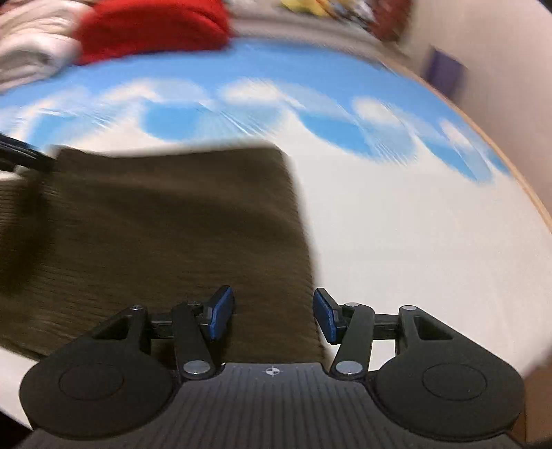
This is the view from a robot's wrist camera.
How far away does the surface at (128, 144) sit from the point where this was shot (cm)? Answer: 33.5 cm.
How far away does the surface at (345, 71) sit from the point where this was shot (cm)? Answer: 76.9 cm.
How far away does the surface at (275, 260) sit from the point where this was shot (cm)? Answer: 19.6 cm.
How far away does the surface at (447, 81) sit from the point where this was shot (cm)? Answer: 94.3 cm.
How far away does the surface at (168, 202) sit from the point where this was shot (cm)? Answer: 21.2 cm.
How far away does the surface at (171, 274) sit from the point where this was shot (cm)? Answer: 16.4 cm.
